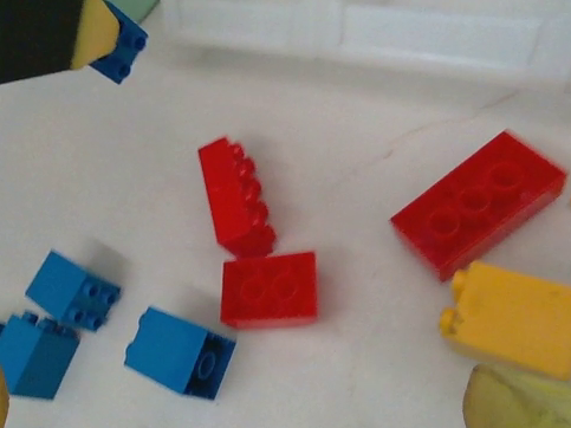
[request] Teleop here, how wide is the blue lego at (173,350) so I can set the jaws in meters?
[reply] approximately 0.031 m
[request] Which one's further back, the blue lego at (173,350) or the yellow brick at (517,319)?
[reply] the blue lego
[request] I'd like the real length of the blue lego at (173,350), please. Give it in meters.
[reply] approximately 0.047 m
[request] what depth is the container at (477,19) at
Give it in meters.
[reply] approximately 0.205 m
